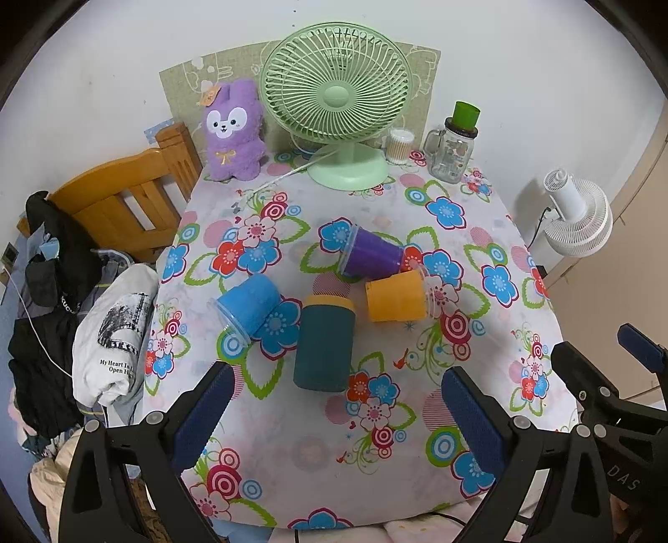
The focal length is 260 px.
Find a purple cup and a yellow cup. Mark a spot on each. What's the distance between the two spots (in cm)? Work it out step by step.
Purple cup: at (370, 257), depth: about 34.1 cm
Yellow cup: at (397, 296), depth: about 31.3 cm
Gap in the image plane: about 6.1 cm
Depth gap = 34.1 - 31.3 = 2.8 cm
Distance = sqrt(gap in the image plane^2 + depth gap^2) = sqrt(6.1^2 + 2.8^2) = 6.7 cm
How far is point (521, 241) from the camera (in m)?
0.440
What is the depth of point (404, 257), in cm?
40.8
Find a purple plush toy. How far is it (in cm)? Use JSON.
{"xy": [233, 112], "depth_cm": 38.9}
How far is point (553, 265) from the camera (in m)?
1.136
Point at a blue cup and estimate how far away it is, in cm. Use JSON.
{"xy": [244, 308], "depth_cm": 29.9}
